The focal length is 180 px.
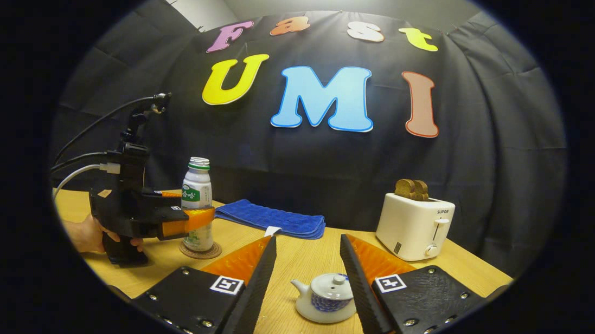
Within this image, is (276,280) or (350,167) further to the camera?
(350,167)

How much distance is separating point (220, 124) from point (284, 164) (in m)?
0.348

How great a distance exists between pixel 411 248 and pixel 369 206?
269 millimetres

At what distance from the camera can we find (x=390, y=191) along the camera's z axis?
51.7cm

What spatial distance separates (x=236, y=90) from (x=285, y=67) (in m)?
0.239

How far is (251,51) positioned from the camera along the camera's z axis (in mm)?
688

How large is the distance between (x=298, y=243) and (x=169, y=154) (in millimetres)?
798

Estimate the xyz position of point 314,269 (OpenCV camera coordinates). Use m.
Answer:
(0.032, 0.229, 0.279)

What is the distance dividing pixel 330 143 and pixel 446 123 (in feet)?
1.608

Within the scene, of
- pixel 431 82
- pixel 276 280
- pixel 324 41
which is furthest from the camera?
pixel 324 41

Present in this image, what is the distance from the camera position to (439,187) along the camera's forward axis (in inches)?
18.30

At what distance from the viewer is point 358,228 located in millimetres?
544

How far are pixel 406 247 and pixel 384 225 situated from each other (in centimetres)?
13.9

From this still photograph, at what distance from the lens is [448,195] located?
17.49 inches

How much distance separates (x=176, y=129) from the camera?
28.00 inches

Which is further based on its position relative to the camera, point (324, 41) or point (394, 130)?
point (324, 41)

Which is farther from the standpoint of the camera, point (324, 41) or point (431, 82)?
point (324, 41)

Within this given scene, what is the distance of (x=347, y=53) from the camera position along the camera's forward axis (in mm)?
576

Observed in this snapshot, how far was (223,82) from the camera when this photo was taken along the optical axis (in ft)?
2.215

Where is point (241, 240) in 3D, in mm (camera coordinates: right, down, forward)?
(-139, 204, 369)

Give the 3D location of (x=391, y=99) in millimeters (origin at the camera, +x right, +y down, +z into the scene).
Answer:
(344, -279, 516)

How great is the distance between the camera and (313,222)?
515 mm

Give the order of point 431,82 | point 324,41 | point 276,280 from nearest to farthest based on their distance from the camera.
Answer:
point 276,280
point 431,82
point 324,41
